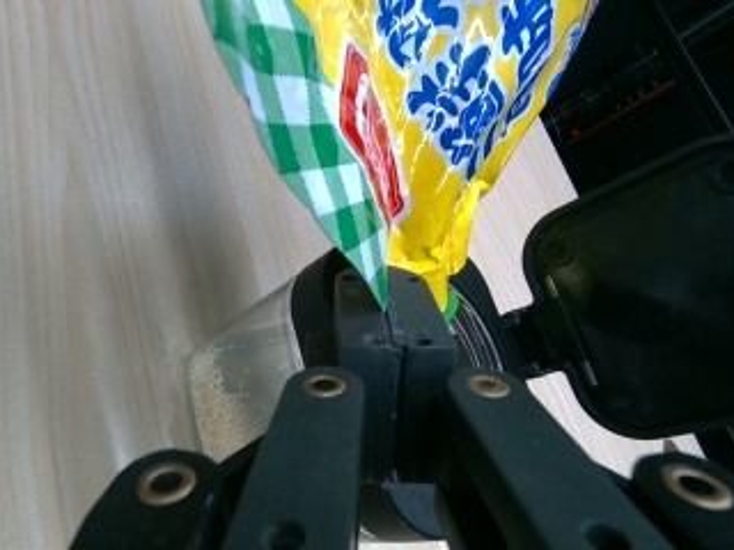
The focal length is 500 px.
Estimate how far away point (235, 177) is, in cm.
22.7
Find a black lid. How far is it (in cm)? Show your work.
Pixel: (670, 264)
Edges: (658, 163), (710, 426)
Size in the image = √((710 − 658)² + (426 − 163)²) = 268 px
Actual size ≈ 7.4 cm
Depth = focal length × actual size / size in the image = 500 × 7.4 / 268 = 13.8 cm
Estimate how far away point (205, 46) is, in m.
0.25
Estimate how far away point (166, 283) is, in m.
0.18
